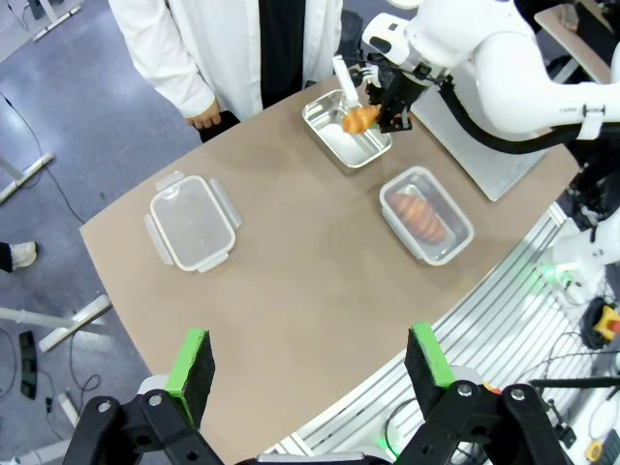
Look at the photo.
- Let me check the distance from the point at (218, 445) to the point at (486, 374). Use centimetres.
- I'd say 64.7 cm.
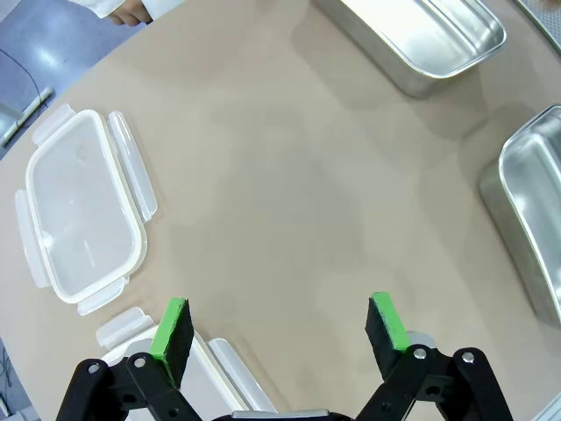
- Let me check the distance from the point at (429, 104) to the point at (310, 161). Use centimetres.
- I'd say 12.3 cm.
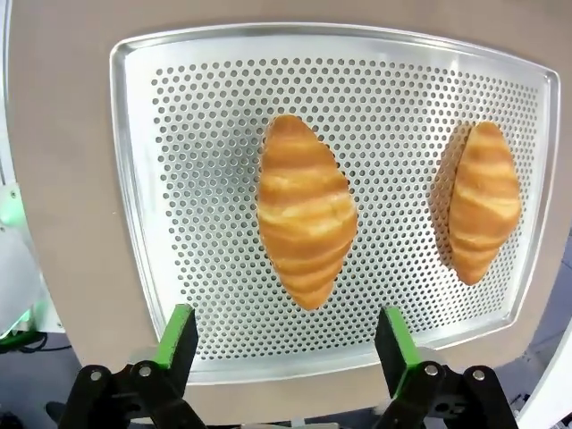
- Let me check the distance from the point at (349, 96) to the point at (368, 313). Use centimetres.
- I'd say 19.3 cm.
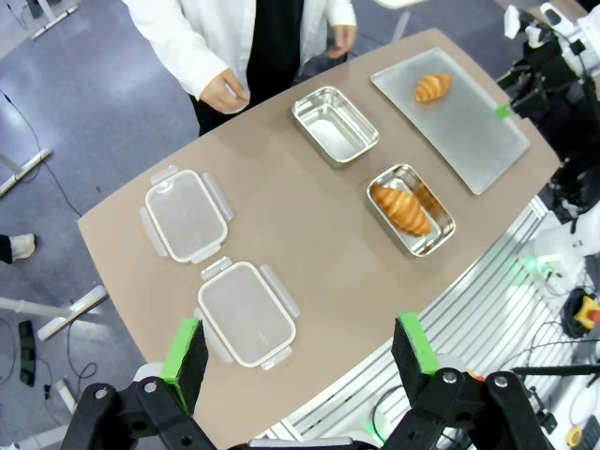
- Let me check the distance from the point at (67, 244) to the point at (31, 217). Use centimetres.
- I'd say 35.5 cm.
